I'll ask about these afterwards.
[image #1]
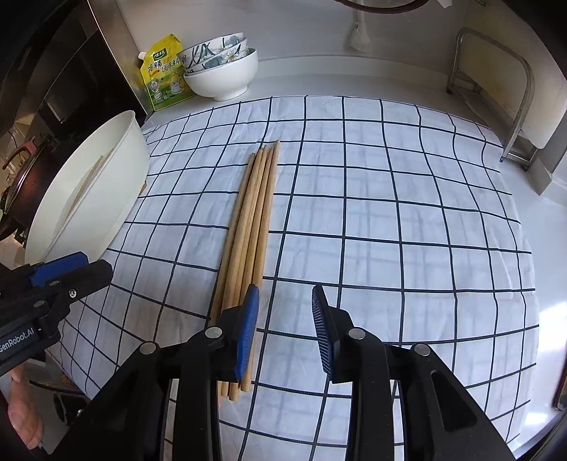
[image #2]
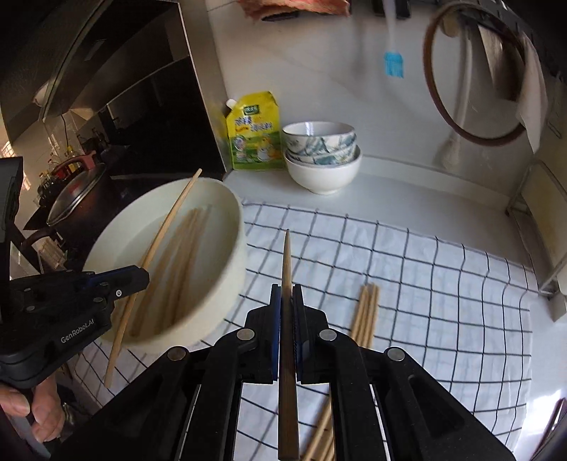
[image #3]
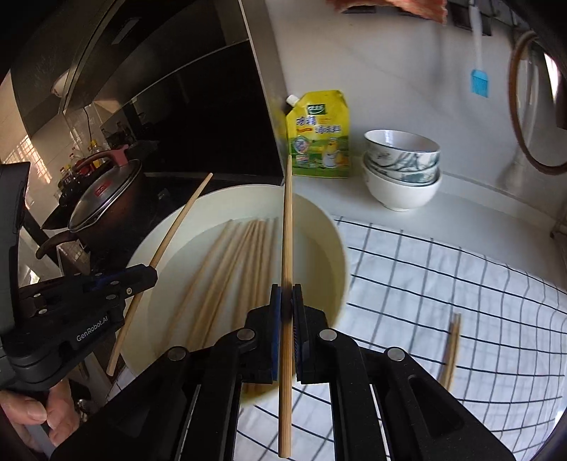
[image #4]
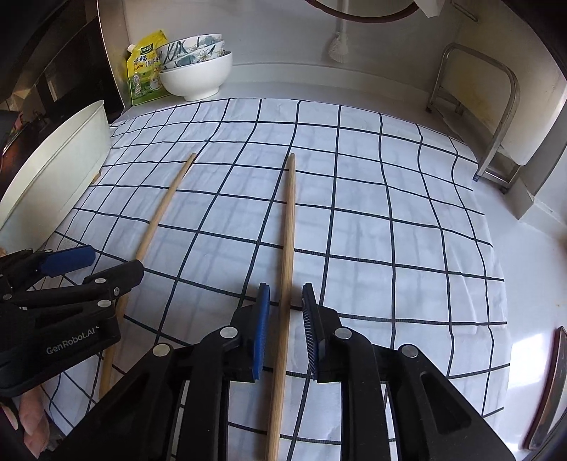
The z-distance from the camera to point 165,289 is 0.13 metres.
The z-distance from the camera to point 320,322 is 0.09 metres.
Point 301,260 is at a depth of 0.14 metres.
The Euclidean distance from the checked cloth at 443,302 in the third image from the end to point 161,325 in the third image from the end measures 0.36 metres.
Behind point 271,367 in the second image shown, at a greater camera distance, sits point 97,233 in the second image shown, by 0.25 metres.
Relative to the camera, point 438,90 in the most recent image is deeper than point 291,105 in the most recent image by 0.04 metres.
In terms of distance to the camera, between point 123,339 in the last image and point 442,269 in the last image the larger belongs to point 442,269 in the last image.
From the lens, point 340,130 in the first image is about 0.22 metres away.
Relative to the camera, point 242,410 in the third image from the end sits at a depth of 0.18 metres.
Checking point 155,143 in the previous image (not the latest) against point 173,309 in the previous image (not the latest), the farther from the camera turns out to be point 155,143 in the previous image (not the latest).
